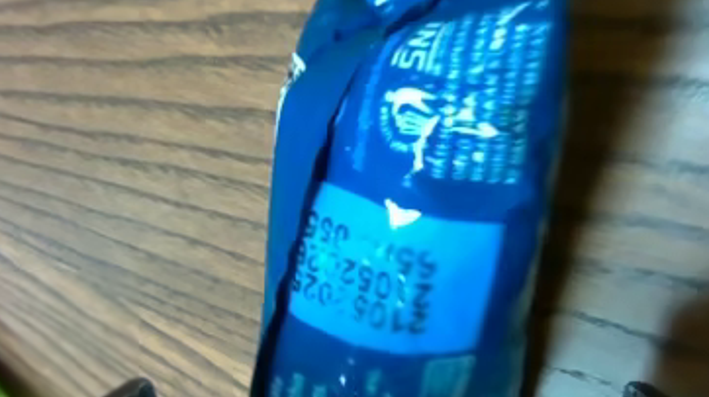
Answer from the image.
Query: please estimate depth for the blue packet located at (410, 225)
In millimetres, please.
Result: 70 mm
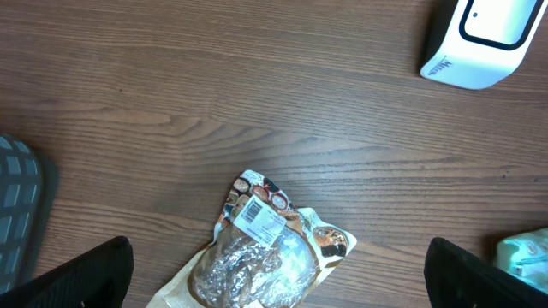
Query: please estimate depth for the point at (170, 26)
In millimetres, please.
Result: 364 mm
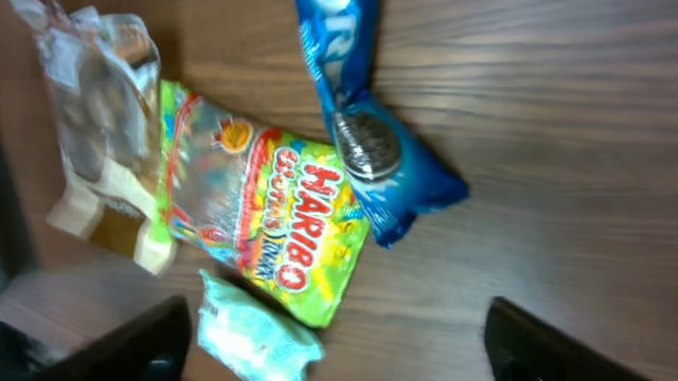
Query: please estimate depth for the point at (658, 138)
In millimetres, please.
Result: 156 mm
